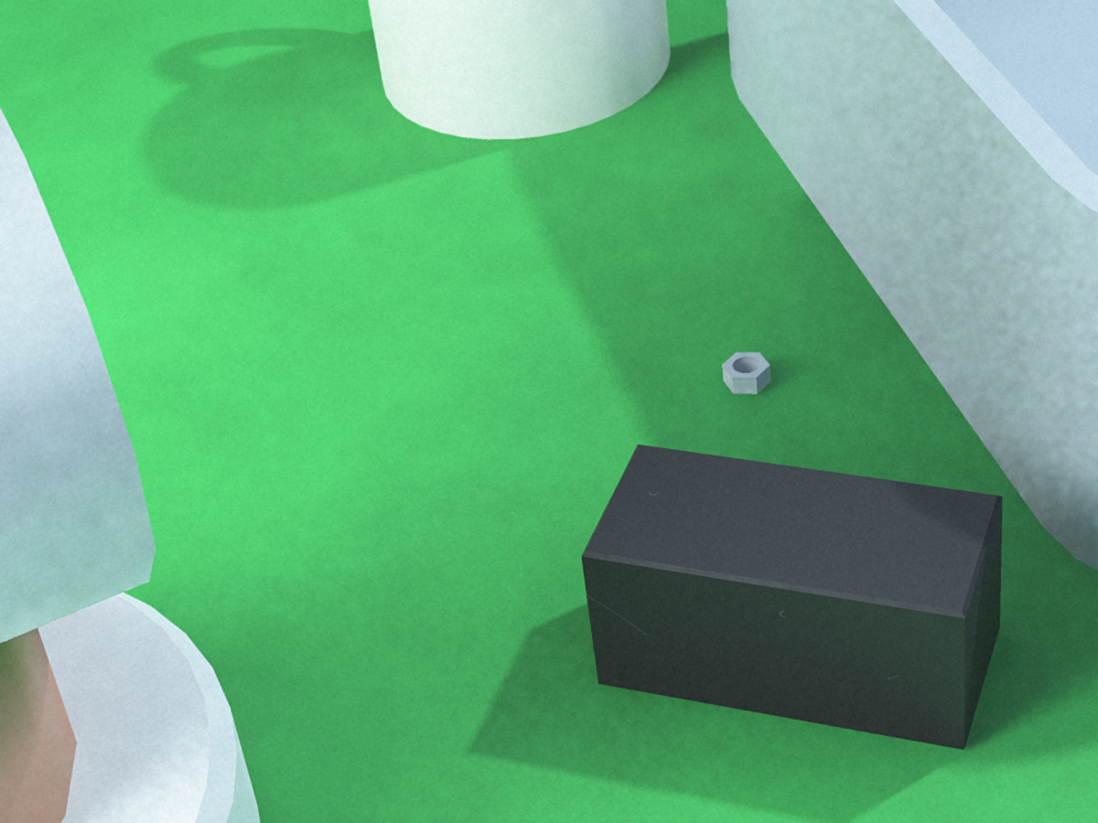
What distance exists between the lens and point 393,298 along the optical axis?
0.571m

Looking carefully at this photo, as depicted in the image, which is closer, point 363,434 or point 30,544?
point 30,544

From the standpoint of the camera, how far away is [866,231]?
54.6 cm

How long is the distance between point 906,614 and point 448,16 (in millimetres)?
258

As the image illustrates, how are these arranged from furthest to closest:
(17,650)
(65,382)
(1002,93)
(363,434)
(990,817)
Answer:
(363,434) > (1002,93) > (990,817) > (17,650) > (65,382)

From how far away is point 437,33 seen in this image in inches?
24.08

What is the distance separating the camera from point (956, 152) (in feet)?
1.547

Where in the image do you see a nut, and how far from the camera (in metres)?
(747, 373), 0.522 metres

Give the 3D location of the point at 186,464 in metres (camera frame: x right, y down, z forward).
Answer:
(-0.085, 0.012, 0.527)

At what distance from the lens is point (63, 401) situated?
32.0cm

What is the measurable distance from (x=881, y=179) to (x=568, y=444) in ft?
0.315

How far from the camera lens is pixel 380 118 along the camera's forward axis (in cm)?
64.3

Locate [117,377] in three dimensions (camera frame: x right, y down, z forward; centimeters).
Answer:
(-10.7, -0.9, 55.7)

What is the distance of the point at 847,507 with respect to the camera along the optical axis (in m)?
0.434

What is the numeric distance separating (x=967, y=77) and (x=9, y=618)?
225 mm

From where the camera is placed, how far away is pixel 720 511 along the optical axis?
437mm

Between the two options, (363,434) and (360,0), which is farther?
(360,0)

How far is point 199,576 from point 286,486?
3.3cm
